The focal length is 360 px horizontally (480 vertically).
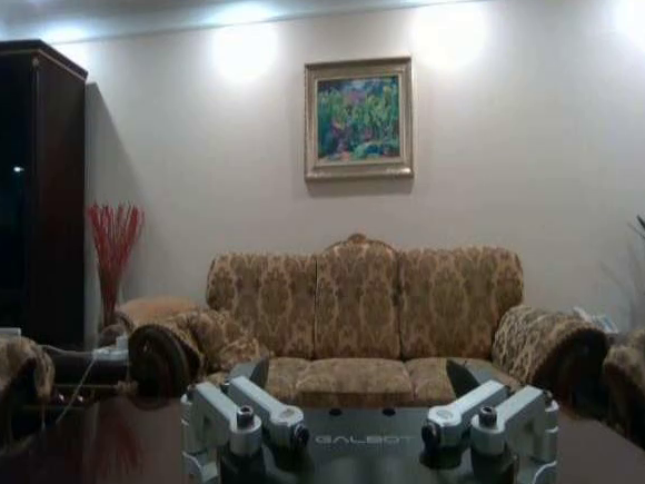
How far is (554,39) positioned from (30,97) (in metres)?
3.730

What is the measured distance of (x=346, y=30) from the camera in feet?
9.080

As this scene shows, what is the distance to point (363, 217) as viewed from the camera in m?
2.680

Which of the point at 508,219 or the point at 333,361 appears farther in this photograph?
the point at 508,219

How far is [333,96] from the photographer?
8.958ft

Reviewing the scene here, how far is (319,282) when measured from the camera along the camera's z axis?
7.874 feet

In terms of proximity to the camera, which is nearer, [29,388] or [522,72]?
[29,388]

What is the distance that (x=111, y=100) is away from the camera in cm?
302.9

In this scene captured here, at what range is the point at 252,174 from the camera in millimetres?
2813

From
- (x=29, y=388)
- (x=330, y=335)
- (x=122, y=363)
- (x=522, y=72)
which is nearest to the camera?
(x=29, y=388)

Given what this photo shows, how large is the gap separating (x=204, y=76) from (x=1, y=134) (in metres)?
1.423

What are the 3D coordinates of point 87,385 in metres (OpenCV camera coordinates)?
(-1.281, 0.587, 1.991)

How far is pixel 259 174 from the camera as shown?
280.5 centimetres

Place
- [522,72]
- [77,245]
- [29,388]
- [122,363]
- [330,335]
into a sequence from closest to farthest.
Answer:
[29,388], [122,363], [330,335], [522,72], [77,245]

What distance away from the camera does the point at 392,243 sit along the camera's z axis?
2.639 m

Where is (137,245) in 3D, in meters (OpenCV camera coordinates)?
(-1.477, 0.021, 2.927)

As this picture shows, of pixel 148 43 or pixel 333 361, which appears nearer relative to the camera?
pixel 333 361

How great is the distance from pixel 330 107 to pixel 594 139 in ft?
6.156

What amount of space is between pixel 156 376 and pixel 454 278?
1751mm

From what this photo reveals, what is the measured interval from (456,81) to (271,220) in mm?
1571

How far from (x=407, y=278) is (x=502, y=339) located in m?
0.609

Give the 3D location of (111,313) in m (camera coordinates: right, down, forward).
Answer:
(-1.565, 0.397, 2.721)

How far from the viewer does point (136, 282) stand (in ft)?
9.551
